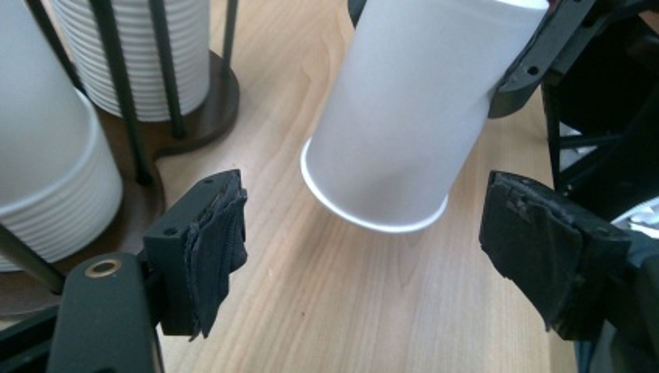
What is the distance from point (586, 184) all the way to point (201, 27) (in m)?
0.456

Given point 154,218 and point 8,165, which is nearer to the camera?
point 8,165

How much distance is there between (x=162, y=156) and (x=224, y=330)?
113mm

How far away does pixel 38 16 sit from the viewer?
164 mm

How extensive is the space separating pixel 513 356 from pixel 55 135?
26.2 cm

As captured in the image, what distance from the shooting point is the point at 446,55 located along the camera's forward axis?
0.333ft

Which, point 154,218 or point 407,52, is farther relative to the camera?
point 154,218

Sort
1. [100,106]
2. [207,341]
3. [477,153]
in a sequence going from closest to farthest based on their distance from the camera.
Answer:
[207,341]
[100,106]
[477,153]

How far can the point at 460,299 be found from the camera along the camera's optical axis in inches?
8.65

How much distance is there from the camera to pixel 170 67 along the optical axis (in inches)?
6.61

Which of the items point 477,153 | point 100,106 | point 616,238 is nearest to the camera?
point 616,238

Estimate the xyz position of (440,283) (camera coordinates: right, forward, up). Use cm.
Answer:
(7.3, 22.1, -6.4)

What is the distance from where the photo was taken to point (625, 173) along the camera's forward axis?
1.229ft

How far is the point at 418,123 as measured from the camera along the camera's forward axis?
11.4 centimetres

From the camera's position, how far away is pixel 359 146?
12.6cm

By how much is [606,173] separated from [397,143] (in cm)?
40.1

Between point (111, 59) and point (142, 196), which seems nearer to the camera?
point (111, 59)

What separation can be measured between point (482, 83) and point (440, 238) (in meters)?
0.155

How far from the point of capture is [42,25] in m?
0.167

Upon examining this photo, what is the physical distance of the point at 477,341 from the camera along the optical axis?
207 millimetres

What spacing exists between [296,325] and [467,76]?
14.7cm

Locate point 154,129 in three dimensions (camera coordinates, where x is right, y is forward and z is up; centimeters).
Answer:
(-10.9, 20.9, 3.5)

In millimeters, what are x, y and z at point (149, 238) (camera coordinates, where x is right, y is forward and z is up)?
(-35, 66, -10)
